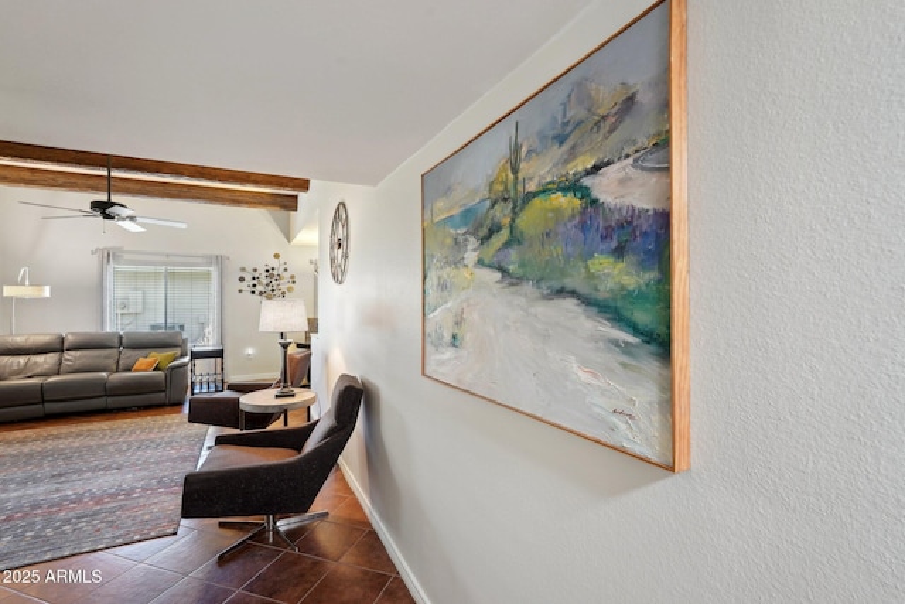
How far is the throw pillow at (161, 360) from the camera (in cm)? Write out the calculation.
Endpoints: (147, 357), (178, 355)
Real size ≈ 40.4 cm
Size in the image = √((178 − 147)² + (357 − 355)²) = 31 px
Focal length ≈ 420 px
Depth = focal length × real size / size in the image = 420 × 40.4 / 31 = 547.4 cm
